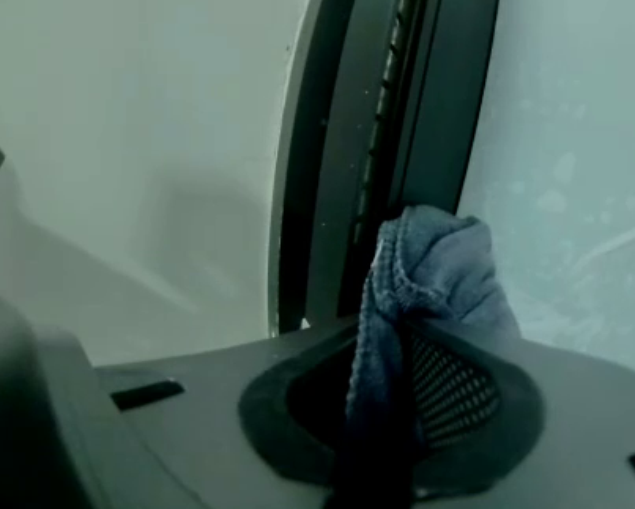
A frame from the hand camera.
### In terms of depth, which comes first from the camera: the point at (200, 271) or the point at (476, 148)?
Should be the point at (476, 148).

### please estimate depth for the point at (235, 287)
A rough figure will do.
I'd estimate 21 centimeters.

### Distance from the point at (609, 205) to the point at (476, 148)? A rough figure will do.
About 8 centimeters.

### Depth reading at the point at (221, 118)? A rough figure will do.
Looks like 15 centimeters.

